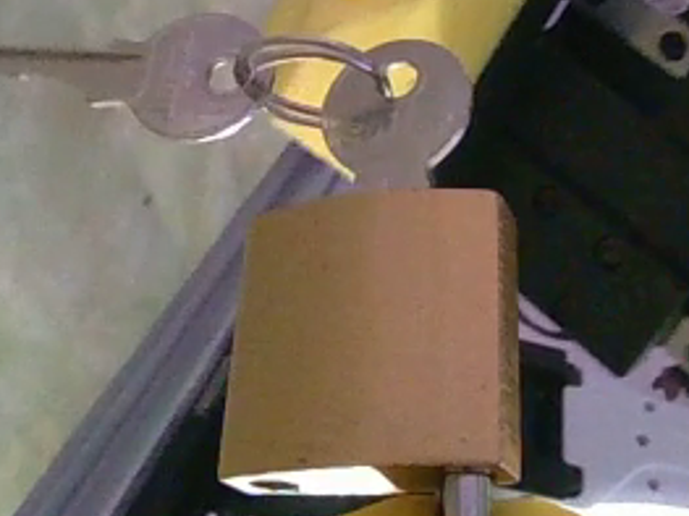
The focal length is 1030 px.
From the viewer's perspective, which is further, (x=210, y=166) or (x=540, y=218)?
(x=210, y=166)

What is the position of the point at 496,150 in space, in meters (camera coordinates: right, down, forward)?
(0.031, -0.022, 0.204)

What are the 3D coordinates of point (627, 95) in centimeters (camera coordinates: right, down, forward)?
(5.4, -3.1, 19.1)

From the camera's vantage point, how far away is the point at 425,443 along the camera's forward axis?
8.3cm

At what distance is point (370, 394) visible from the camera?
8.5cm

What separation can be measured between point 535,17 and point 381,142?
0.096 m

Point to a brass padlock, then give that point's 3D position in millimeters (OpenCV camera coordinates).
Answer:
(373, 339), at (3, 7, 87)

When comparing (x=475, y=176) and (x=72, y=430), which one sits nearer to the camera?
(x=475, y=176)

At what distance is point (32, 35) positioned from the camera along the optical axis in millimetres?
345

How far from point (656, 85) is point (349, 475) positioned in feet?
0.418

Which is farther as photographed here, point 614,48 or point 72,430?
point 72,430

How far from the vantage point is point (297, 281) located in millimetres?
91

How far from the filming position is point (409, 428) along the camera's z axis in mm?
84

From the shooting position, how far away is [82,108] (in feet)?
1.231

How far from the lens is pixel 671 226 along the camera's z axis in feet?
0.613

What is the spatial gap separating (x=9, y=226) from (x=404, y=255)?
0.876ft

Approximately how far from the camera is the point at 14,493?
1.098 ft

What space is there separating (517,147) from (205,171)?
292 millimetres
